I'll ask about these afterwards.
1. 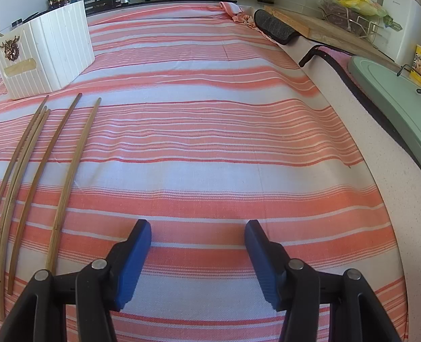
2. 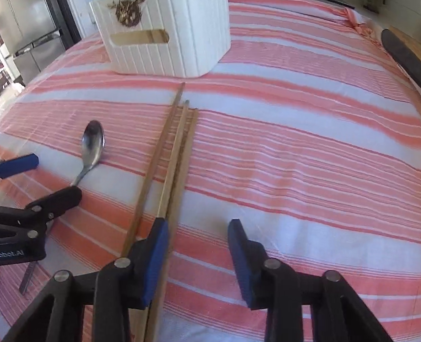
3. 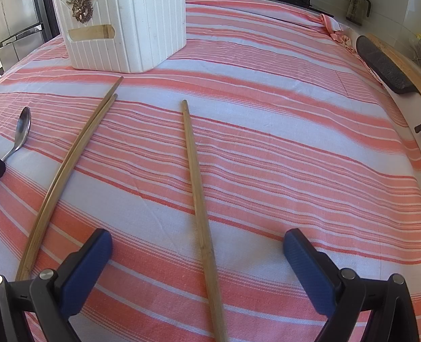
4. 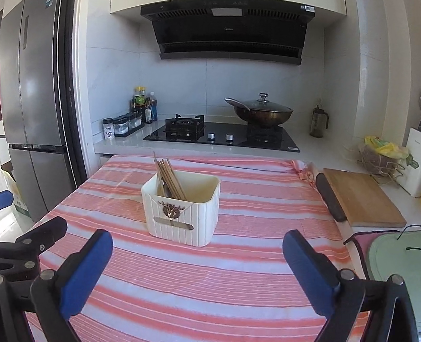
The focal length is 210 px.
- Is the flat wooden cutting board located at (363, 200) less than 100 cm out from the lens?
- yes
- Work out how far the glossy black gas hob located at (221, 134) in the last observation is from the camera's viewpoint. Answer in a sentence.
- The glossy black gas hob located at (221, 134) in the last observation lies at roughly 107.6 cm from the camera.
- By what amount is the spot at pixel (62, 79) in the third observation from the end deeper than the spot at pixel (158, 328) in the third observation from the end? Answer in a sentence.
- The spot at pixel (62, 79) in the third observation from the end sits deeper in the scene than the spot at pixel (158, 328) in the third observation from the end, by 19.5 cm.
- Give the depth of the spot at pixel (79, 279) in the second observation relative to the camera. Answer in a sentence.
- The distance between the lens and the spot at pixel (79, 279) in the second observation is 6.5 cm.
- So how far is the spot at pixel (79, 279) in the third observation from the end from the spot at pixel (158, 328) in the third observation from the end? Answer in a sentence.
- Measured point to point, the spot at pixel (79, 279) in the third observation from the end and the spot at pixel (158, 328) in the third observation from the end are 6.1 cm apart.
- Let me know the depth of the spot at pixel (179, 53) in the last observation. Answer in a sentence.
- The distance from the camera to the spot at pixel (179, 53) in the last observation comes out to 112.9 cm.
